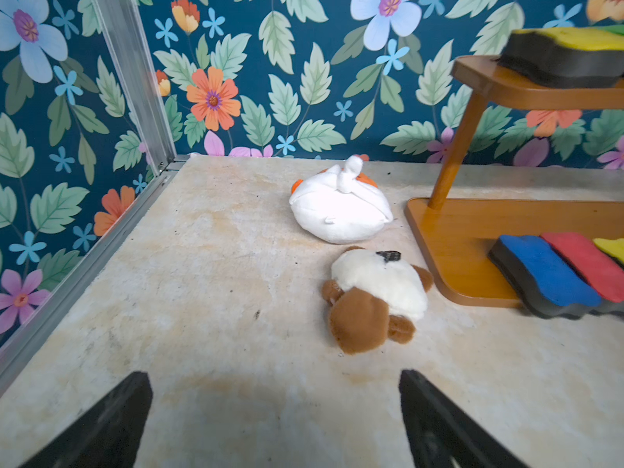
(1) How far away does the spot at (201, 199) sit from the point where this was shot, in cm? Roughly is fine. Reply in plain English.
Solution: 34 cm or so.
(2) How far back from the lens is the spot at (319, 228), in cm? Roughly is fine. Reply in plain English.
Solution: Around 25 cm.
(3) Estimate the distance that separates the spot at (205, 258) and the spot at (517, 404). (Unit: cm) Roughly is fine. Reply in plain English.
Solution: They're about 27 cm apart.
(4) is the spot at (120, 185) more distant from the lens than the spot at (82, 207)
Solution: Yes.
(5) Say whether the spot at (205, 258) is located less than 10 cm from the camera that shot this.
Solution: No.
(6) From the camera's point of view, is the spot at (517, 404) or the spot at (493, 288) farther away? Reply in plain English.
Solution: The spot at (493, 288) is further away.
